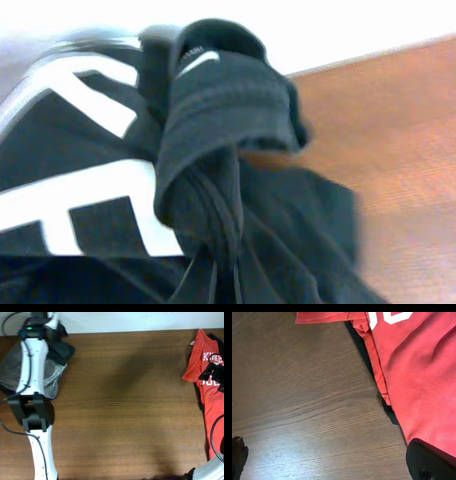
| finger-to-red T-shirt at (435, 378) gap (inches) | 5.6 |
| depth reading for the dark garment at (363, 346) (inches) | 8.5 |
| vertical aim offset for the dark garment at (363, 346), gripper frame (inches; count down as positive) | -0.9 |
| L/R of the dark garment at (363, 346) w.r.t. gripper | right |
